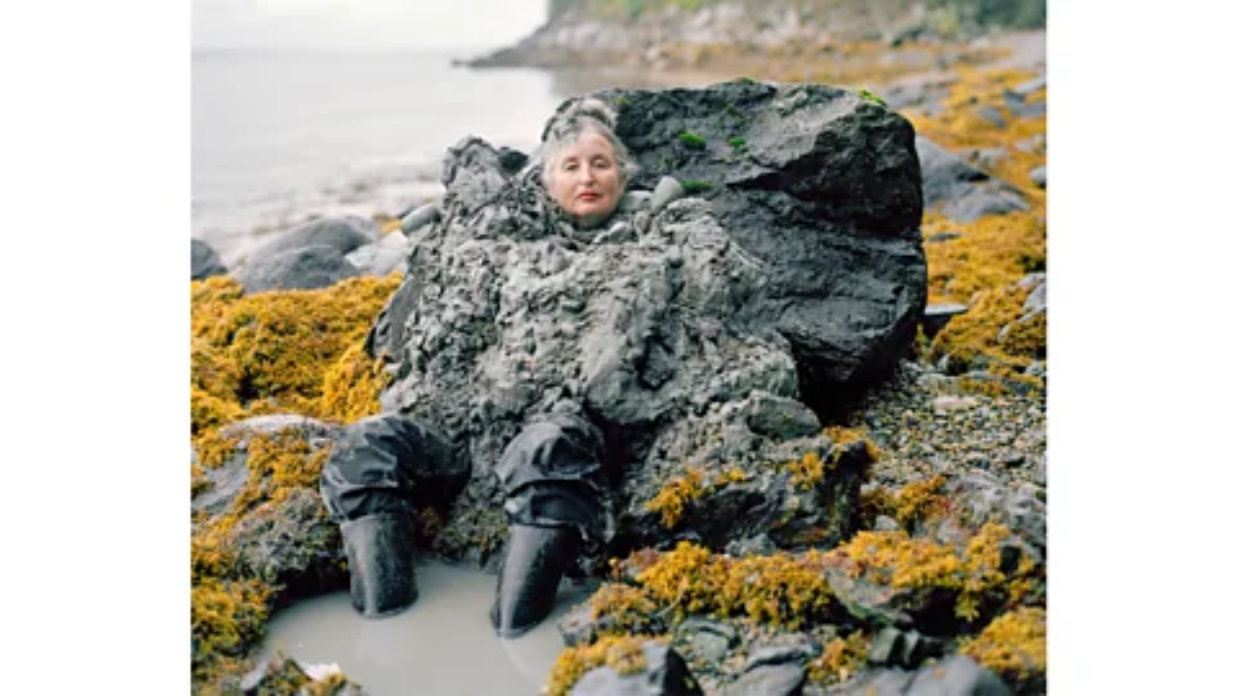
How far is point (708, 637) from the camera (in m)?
3.309
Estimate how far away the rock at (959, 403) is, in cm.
477.0
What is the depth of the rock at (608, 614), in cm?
341.4
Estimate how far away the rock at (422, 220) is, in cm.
480.1
